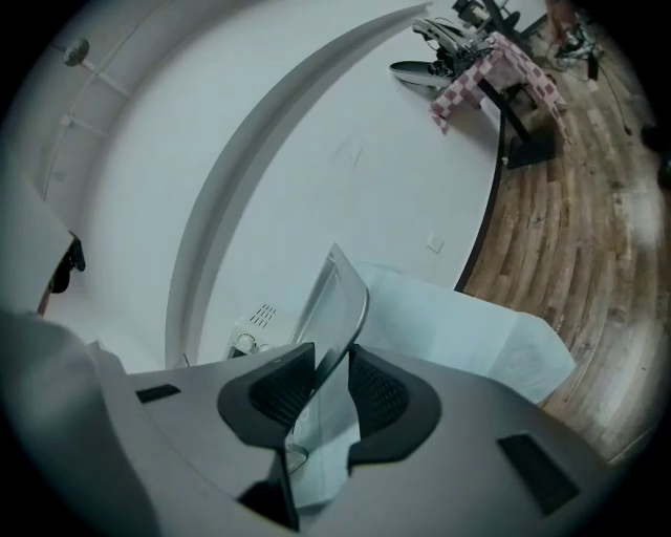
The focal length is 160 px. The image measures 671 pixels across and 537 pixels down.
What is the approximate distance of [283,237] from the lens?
0.567m

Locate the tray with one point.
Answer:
(341, 298)

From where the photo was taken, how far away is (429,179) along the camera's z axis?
54.9cm

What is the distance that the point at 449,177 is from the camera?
0.548 meters

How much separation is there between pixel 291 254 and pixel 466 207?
771 millimetres

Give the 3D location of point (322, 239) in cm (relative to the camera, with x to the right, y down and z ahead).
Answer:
(-4.4, -10.1, 56.8)

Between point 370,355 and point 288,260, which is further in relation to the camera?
point 288,260

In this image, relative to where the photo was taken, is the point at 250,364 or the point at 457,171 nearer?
the point at 250,364

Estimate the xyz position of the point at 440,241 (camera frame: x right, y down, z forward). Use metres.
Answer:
(0.434, -0.106, 0.576)

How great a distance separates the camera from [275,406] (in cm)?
6.3

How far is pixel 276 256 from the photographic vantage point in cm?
57.4

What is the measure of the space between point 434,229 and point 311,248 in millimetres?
492

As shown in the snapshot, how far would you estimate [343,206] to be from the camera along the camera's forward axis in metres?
0.557

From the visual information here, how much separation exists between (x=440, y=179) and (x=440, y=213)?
0.492 ft

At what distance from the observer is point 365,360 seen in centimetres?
8.0

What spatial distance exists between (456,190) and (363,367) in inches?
31.57

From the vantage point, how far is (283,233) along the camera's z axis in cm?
56.6
